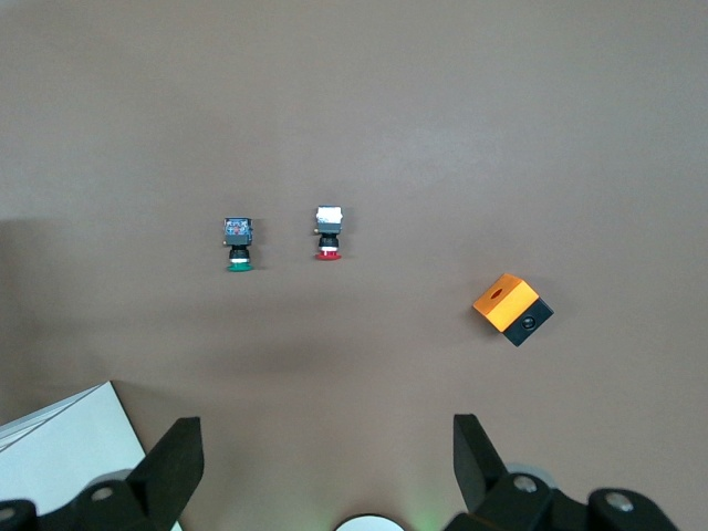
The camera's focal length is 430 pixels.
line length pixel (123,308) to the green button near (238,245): 22.2 cm
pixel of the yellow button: Not in view
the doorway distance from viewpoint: No doorway in this image
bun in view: No
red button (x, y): (329,235)
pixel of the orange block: (509,308)
